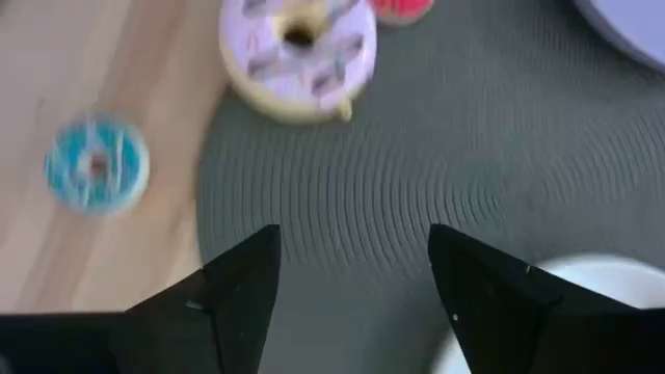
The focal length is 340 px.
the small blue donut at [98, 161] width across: 53mm
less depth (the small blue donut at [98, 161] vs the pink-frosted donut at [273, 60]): the pink-frosted donut
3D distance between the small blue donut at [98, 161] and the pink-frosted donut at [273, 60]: 110mm
